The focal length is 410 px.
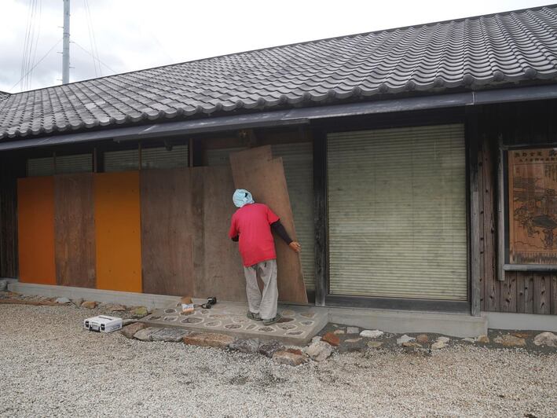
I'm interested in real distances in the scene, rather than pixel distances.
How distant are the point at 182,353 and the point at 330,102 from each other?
149 inches

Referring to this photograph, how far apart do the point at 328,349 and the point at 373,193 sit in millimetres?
2415

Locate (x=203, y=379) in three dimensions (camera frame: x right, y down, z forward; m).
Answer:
(-0.82, 1.86, 4.48)

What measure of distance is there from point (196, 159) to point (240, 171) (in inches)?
47.8

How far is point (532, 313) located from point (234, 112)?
16.5 ft

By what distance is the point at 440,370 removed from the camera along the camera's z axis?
450cm

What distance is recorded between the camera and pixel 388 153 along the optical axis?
240 inches

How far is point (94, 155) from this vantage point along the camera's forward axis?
828 centimetres

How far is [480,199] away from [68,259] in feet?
25.5

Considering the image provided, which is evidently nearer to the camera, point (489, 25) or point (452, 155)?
point (452, 155)

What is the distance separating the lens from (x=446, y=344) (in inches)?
208

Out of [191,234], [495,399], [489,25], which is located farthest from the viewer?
[489,25]

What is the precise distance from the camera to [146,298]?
7539mm

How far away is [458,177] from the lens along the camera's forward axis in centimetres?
577

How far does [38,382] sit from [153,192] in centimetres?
381

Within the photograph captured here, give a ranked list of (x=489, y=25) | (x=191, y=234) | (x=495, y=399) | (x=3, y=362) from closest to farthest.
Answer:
(x=495, y=399) < (x=3, y=362) < (x=191, y=234) < (x=489, y=25)

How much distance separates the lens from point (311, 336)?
17.9 ft

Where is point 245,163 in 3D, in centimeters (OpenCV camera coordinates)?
(-52, -72, 647)

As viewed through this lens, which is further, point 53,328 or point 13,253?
point 13,253

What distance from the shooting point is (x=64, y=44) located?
21219 mm

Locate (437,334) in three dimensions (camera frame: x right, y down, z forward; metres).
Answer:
(2.22, 1.75, 5.61)

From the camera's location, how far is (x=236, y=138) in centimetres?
708

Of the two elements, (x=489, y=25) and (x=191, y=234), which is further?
(x=489, y=25)
